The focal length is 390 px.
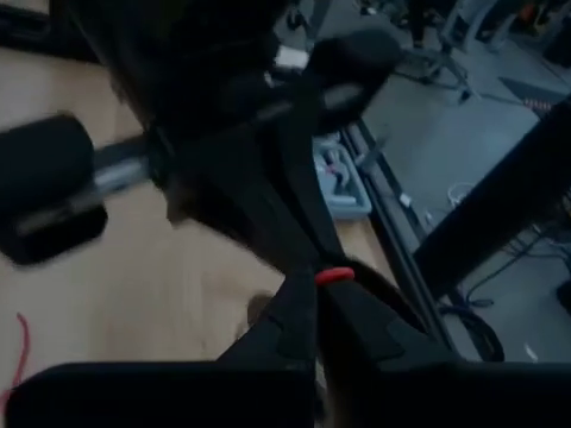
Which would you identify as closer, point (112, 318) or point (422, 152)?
point (112, 318)

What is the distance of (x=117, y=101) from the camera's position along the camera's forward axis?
1.537ft

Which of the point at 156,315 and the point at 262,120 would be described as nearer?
the point at 262,120

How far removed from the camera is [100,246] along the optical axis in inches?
13.09

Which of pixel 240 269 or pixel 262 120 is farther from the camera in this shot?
pixel 240 269

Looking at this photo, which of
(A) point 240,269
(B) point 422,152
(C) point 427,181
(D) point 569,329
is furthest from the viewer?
(B) point 422,152

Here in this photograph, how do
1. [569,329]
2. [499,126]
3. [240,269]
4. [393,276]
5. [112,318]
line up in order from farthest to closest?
1. [499,126]
2. [569,329]
3. [393,276]
4. [240,269]
5. [112,318]

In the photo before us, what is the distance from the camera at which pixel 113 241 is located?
0.341m

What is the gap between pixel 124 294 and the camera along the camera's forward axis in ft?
1.025

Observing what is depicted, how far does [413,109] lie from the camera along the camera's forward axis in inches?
103.63

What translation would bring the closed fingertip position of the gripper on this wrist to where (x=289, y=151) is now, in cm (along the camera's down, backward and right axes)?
(-4.4, -4.8, -0.7)

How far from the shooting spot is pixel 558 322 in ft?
5.567

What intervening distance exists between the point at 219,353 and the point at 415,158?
211.0cm

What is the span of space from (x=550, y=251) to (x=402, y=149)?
3.095 feet

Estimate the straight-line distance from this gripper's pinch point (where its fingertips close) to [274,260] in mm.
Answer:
50

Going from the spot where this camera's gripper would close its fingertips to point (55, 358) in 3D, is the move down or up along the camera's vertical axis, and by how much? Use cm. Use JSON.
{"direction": "down", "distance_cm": 8.2}

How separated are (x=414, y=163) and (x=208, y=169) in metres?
2.188

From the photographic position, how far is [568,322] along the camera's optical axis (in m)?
1.718

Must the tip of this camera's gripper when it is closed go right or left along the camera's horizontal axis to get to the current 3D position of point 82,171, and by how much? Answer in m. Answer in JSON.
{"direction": "left", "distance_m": 0.076}

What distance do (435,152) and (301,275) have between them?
2.457 m

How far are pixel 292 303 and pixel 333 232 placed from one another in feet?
0.265

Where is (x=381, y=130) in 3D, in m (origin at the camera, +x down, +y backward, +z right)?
(-0.497, -2.299, 0.566)

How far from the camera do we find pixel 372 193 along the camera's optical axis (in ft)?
1.588

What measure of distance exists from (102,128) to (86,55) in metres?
0.138

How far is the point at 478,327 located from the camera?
58.48 inches

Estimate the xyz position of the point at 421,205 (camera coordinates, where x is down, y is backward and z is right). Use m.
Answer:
(-0.045, -1.938, 0.679)

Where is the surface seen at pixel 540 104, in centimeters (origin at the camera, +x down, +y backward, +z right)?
(-102.0, -358.9, 236.3)
